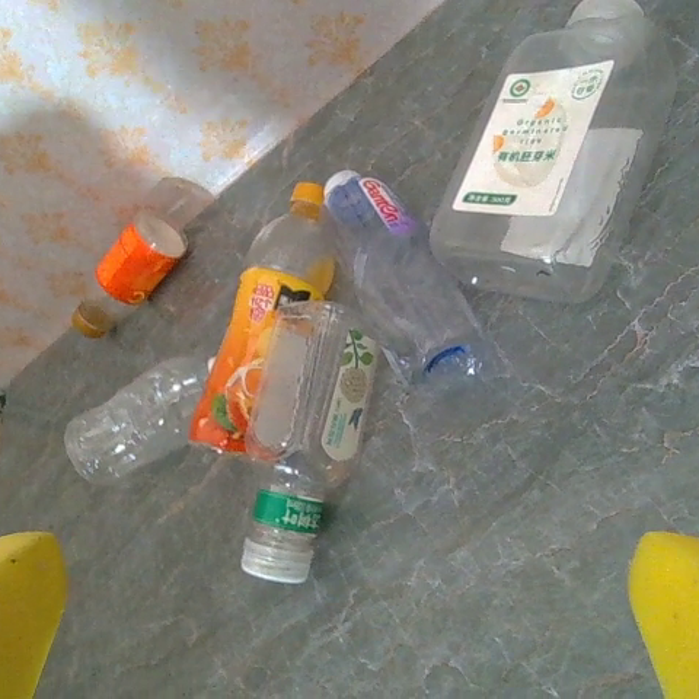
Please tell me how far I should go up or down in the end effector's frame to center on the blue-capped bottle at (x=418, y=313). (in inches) Down 1.7 inches
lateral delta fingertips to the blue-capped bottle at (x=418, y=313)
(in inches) Right 1.5 inches
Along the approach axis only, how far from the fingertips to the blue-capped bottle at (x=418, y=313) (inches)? About 8.2 inches
